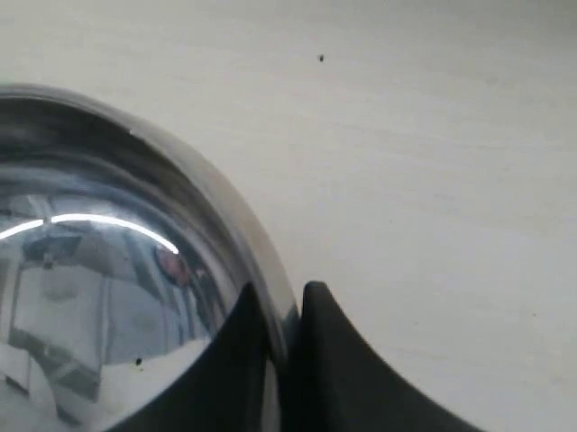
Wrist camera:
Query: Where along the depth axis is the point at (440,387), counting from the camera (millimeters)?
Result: Roughly 128 mm.
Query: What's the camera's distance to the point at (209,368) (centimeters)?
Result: Approximately 7.7 cm.
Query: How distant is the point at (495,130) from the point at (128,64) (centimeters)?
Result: I get 12.6 cm.
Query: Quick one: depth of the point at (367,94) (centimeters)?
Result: 13.8 cm.
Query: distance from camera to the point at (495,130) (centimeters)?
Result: The point at (495,130) sits about 12.7 cm away.
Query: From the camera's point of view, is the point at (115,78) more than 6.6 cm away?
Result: Yes
